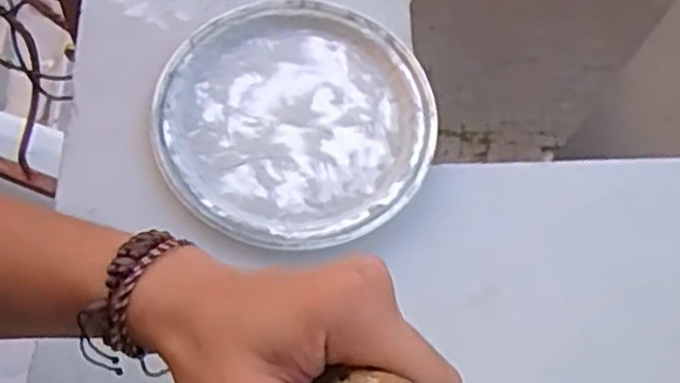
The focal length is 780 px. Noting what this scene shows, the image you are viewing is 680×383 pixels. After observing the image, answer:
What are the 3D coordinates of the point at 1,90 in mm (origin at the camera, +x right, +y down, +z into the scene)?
(-1173, -353, 2597)

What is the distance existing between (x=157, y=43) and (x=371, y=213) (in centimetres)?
18.5

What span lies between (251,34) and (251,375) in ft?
1.089

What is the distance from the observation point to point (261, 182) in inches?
19.04

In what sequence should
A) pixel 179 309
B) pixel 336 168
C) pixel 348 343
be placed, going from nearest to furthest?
pixel 348 343, pixel 179 309, pixel 336 168

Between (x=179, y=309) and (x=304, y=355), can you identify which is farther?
(x=179, y=309)

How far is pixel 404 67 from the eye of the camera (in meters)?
0.523

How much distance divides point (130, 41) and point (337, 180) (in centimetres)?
17.5

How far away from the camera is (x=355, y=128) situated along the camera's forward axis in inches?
19.98

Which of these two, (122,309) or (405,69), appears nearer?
(122,309)

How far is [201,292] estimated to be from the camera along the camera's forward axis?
0.911ft

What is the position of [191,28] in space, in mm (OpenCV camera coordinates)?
(-102, -112, 529)

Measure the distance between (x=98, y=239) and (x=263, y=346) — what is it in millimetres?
116

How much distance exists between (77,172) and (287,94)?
146 mm

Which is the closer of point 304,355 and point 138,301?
point 304,355

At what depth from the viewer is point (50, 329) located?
33.2 centimetres

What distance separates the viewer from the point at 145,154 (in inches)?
19.07

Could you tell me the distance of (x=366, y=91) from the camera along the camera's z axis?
0.520 metres

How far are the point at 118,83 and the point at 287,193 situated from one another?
135mm

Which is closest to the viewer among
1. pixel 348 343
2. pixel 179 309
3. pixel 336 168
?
pixel 348 343

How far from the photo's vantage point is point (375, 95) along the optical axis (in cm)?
51.9

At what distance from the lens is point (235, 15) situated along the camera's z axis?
1.738ft

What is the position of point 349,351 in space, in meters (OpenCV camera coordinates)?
(0.003, 0.050, 0.247)
